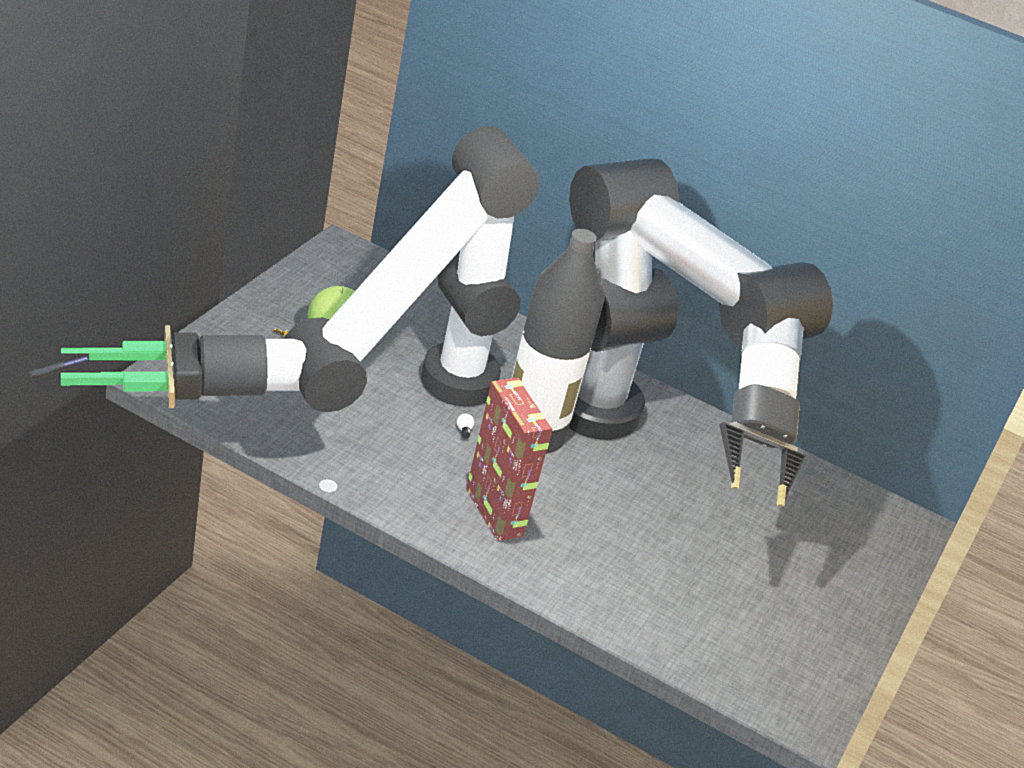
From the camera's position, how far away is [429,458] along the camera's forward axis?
2.04 meters

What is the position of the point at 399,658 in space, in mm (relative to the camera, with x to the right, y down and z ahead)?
(-204, 497, 2918)

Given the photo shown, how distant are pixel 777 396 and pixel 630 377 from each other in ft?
0.83

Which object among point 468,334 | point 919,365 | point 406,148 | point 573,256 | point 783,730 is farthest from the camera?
point 406,148

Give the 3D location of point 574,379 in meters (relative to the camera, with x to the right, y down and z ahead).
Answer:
(0.079, -0.006, 2.027)

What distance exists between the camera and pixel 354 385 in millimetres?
1924

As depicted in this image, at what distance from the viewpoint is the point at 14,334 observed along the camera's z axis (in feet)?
7.08

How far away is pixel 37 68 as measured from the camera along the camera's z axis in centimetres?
195.4

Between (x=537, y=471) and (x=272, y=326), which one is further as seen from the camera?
(x=272, y=326)

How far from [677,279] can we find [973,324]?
43.0 cm

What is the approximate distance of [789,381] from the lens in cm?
193.3

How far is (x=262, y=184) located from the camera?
128.91 inches

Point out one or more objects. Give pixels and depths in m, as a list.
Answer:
- bottle [561, 333]: 1.970 m
- plug [55, 367]: 1.855 m

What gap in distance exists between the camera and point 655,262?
236.0 cm

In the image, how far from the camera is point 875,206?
2.15m

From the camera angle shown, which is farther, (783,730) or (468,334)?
(468,334)

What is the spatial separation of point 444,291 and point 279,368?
0.28 meters

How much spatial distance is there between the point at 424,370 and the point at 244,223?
125.4 cm
